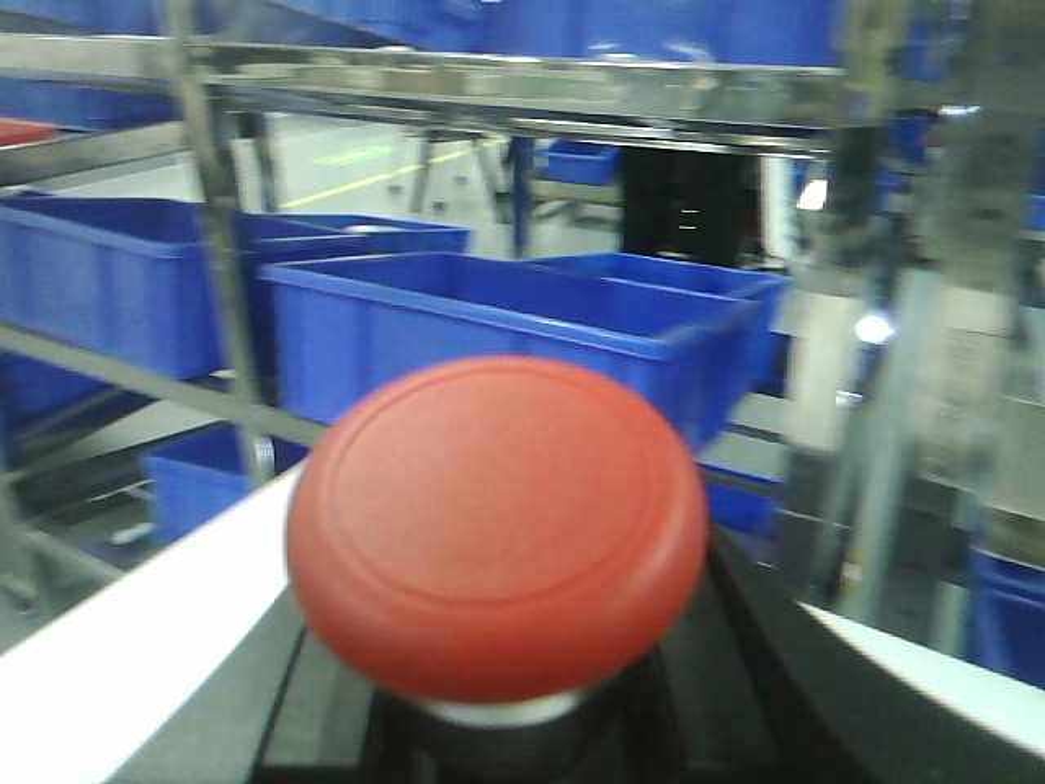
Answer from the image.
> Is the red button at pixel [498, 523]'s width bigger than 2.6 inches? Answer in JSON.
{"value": false}
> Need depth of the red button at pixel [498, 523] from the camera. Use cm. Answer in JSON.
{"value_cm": 7.5}
